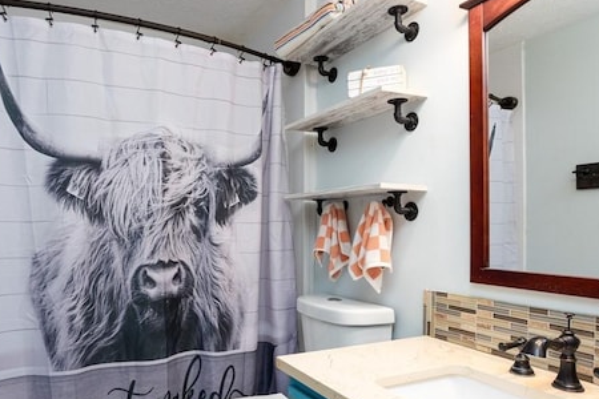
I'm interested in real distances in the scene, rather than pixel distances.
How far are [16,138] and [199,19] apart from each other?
132cm

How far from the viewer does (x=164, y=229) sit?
5.53ft

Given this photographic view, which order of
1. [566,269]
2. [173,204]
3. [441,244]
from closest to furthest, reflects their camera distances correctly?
1. [566,269]
2. [441,244]
3. [173,204]

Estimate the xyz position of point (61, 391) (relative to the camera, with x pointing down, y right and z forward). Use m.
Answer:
(0.73, -0.90, 1.47)

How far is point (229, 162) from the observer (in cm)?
186

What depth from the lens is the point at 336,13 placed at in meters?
1.61

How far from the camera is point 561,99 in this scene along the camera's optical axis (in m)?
1.09

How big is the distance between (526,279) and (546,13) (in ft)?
2.24

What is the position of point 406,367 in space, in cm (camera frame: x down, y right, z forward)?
(43, 27, 104)

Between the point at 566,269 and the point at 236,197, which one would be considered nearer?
the point at 566,269

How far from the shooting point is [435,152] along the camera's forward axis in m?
1.40

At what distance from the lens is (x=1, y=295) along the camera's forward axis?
4.63 ft

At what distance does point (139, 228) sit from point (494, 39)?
1.38m

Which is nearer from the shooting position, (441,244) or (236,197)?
(441,244)

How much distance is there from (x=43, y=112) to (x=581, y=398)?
182 cm

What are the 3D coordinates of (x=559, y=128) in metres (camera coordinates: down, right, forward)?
(-0.17, 0.64, 1.09)

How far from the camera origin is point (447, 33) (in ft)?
4.56

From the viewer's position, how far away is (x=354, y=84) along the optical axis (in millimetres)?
1555

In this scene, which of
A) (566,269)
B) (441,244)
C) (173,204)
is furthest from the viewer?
(173,204)

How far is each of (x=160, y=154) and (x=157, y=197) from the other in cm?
18

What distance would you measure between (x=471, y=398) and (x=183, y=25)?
238 centimetres

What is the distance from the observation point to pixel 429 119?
4.70 ft
